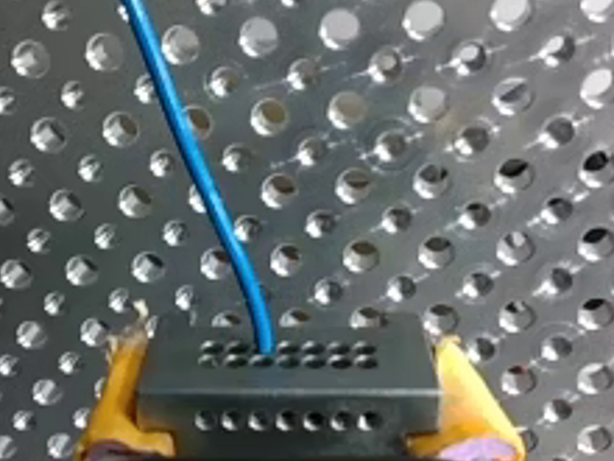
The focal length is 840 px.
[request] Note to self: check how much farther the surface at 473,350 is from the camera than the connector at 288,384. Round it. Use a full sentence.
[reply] Compared with the connector at 288,384, the surface at 473,350 is farther from the lens by 5 inches.
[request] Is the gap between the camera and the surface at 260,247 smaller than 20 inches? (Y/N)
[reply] Y
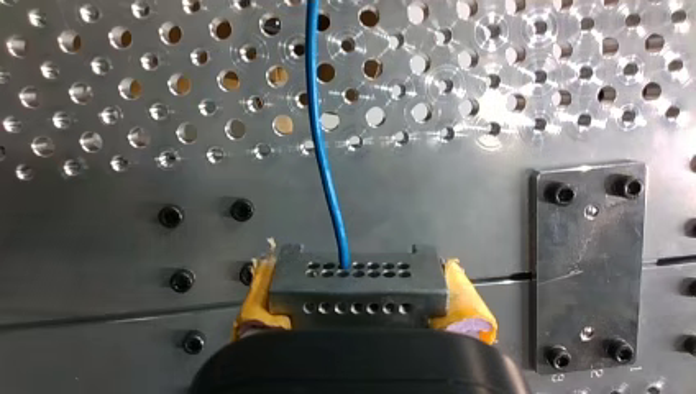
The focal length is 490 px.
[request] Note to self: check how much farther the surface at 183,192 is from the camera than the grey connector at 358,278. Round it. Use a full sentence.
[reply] Compared with the grey connector at 358,278, the surface at 183,192 is farther from the lens by 4 inches.
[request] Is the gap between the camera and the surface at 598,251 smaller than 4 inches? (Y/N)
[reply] N
